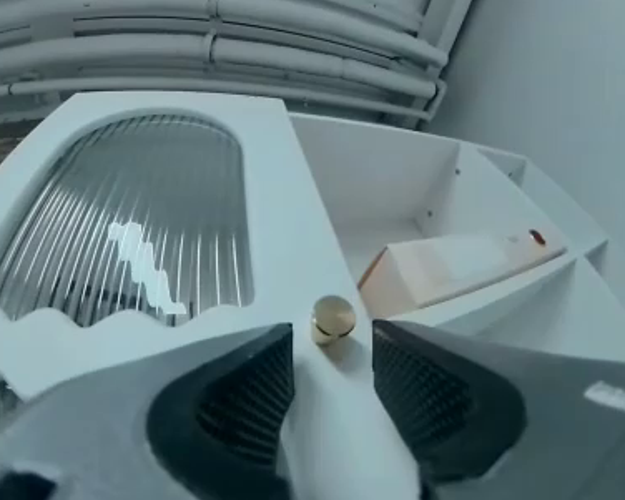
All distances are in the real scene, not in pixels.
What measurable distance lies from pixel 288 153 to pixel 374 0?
1340 millimetres

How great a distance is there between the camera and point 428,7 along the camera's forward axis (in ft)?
2.89

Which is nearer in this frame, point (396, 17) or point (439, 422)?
point (439, 422)

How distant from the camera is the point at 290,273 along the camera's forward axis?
14.5 cm

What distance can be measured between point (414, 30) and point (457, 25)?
0.26m

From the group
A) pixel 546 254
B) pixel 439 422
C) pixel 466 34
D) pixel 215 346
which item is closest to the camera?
pixel 439 422

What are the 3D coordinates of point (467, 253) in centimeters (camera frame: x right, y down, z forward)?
(14.9, 0.7, 21.9)

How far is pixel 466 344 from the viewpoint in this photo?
2.75 inches

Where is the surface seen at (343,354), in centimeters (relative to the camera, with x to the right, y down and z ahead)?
(1.5, 5.3, 12.4)

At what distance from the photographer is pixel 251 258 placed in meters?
0.15

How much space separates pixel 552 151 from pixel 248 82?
121.9 cm

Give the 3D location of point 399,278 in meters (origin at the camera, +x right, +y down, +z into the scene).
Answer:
(0.068, 0.023, 0.192)

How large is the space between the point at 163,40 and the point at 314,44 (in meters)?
0.62

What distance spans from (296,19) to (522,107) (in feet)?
3.22

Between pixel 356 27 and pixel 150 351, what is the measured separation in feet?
3.39

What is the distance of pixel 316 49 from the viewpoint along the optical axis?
34.72 inches

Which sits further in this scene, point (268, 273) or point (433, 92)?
point (433, 92)

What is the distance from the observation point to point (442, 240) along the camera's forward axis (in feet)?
0.73

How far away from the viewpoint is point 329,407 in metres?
0.11

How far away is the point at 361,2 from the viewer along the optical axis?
0.85m

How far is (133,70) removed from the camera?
645mm

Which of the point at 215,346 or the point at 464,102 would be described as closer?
the point at 215,346

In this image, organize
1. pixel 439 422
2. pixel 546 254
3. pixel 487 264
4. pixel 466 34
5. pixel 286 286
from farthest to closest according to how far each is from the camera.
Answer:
pixel 466 34
pixel 546 254
pixel 487 264
pixel 286 286
pixel 439 422
